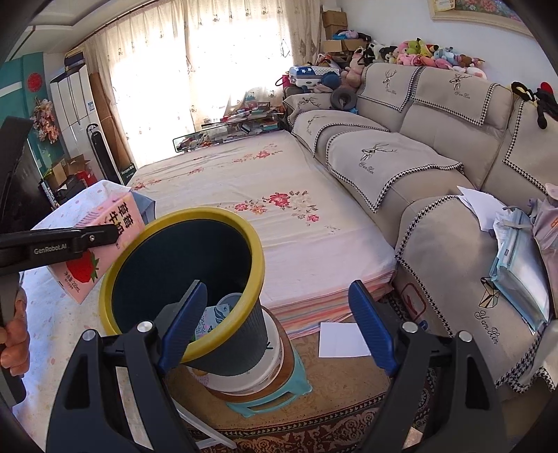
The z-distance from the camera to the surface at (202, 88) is 2067 millimetres.
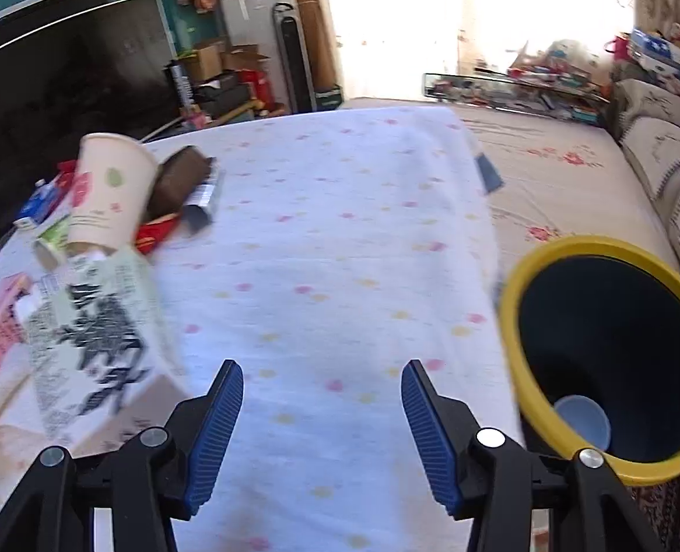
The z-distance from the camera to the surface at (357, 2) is 2105 millimetres.
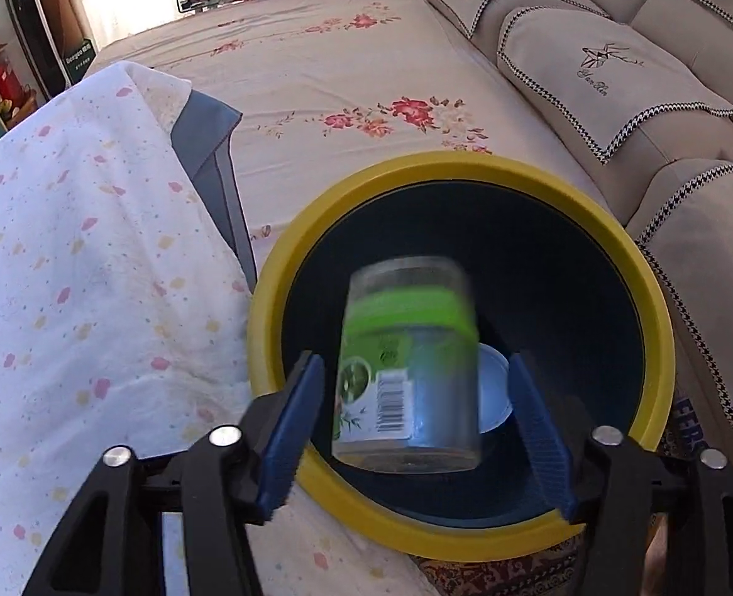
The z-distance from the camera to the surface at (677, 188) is 549 millimetres.
